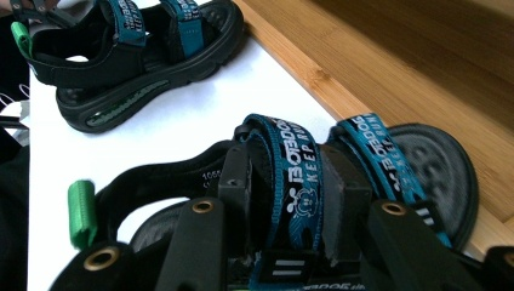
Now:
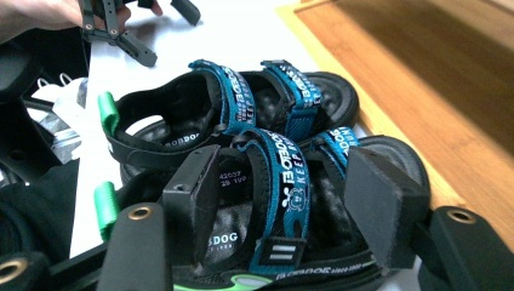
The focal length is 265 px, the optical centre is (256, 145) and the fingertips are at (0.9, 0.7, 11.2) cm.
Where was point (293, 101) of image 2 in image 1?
[176, 14]
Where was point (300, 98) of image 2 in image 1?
[180, 10]
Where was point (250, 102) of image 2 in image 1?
[137, 16]
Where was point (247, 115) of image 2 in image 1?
[136, 25]
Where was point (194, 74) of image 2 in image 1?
[96, 8]
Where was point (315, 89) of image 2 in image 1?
[193, 2]
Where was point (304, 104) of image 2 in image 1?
[185, 15]
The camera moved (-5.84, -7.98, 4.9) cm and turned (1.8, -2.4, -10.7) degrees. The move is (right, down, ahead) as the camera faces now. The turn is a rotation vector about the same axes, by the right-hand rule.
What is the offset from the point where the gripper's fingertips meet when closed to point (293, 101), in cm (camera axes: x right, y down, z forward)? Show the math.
Match in image 1: (176, 14)
Lens distortion: small
Without the rotation = (176, 14) rotated by (-1.8, 2.4, 10.7) degrees = (213, 14)
Parallax in y = 14 - 101 = -87 px
Pixels from centre = 14 - 145 = -131 px
Depth = (focal length * move down - pixels from centre * move ahead) / parallax = (265 * (-7.98) - (-131) * 4.9) / (-87) = (-2114.7 - (-641.9)) / (-87) = -1472.8 / (-87) = 16.9 cm
Right of the camera = (x - centre x) * depth / focal length = (293 - 256) * 16.9 / 265 = 2.4 cm
Down from the camera = (y - centre y) * depth / focal length = (101 - 145) * 16.9 / 265 = -2.8 cm
From the fingertips = (right, down, depth) - fingertips = (2.4, -2.8, 16.9) - (0.9, 0.7, 11.2) = (1.5, -3.5, 5.7) cm
Would the fingertips close on that exact spot? no
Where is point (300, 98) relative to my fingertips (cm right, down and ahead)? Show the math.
Match in image 1: (180, 10)
Lens distortion: small
Without the rotation = (180, 10) rotated by (-1.8, 2.4, 10.7) degrees = (218, 11)
Parallax in y = 11 - 98 = -87 px
Pixels from centre = 11 - 145 = -134 px
Depth = (focal length * move down - pixels from centre * move ahead) / parallax = (265 * (-7.98) - (-134) * 4.9) / (-87) = (-2114.7 - (-656.6)) / (-87) = -1458.1 / (-87) = 16.8 cm
Right of the camera = (x - centre x) * depth / focal length = (300 - 256) * 16.8 / 265 = 2.8 cm
Down from the camera = (y - centre y) * depth / focal length = (98 - 145) * 16.8 / 265 = -3.0 cm
From the fingertips = (right, down, depth) - fingertips = (2.8, -3.0, 16.8) - (0.9, 0.7, 11.2) = (1.9, -3.7, 5.6) cm
Would the fingertips close on that exact spot? no
